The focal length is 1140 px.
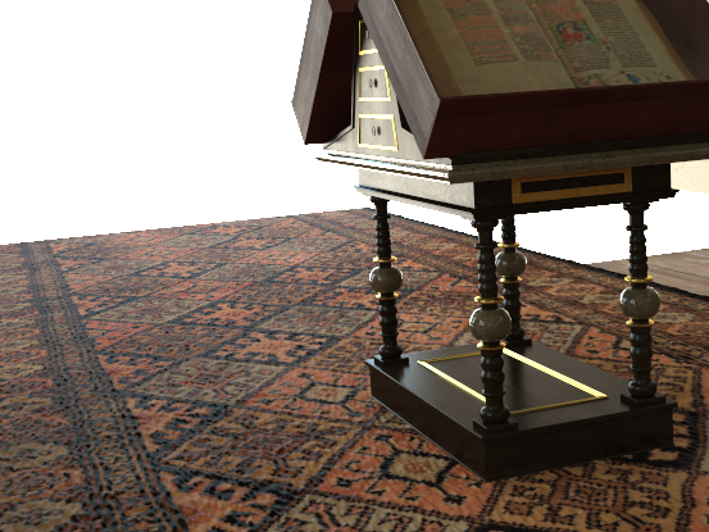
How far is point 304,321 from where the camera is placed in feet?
23.7

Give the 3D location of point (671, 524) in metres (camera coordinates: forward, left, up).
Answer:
(3.64, -1.02, -0.84)

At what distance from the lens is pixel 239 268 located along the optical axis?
31.2ft

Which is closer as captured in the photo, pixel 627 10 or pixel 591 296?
pixel 627 10

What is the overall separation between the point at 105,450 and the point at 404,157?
183cm

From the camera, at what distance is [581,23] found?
3985 mm

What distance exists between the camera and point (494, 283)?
161 inches

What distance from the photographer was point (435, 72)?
3.68 meters

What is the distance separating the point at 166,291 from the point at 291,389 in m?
3.28

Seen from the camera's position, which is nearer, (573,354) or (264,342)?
(573,354)

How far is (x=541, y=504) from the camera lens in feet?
12.7

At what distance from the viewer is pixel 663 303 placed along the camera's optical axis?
699cm

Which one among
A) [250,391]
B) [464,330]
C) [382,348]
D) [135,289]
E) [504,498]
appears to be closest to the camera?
[504,498]

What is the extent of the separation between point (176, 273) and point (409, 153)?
5.58 meters

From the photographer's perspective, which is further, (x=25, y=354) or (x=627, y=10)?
(x=25, y=354)

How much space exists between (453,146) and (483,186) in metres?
0.26

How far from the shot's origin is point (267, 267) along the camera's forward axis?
9.49 meters

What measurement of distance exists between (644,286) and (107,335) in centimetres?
396

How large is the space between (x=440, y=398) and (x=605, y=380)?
0.71 metres

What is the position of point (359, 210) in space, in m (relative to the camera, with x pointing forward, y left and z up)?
(13.18, -0.06, 0.64)

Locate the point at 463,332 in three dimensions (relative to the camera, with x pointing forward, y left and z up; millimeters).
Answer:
(6563, -632, -385)

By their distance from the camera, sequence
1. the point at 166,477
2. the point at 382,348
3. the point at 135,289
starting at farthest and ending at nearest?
the point at 135,289 → the point at 382,348 → the point at 166,477

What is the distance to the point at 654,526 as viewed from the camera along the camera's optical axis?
3.62 meters
